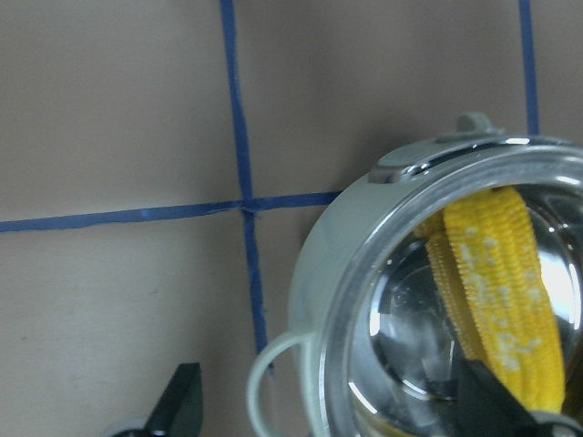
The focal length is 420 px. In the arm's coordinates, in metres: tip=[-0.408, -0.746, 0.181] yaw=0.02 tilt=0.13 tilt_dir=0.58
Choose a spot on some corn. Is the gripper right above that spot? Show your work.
Corn: at (483, 252)
Going straight down, the gripper lands at: (305, 322)
Error right in the picture ≈ 0.115 m
Error up in the picture ≈ 0.031 m
Picture right, in the arm's axes = (cos(yaw), sin(yaw)) = (cos(0.02), sin(0.02)) = (1.000, 0.020)
Picture up, in the arm's axes = (-sin(yaw), cos(yaw)) = (-0.020, 1.000)
Move = error right × picture right + error up × picture up = 0.115 × (1.000, 0.020) + 0.031 × (-0.020, 1.000) = (0.114, 0.033) m
New position = tip + move = (-0.408, -0.746) + (0.114, 0.033) = (-0.294, -0.713) m
Length of the move = √(0.114² + 0.033²) = 0.119 m
Lined up (within 0.02 m)? 0.119 ≥ 0.02, so no
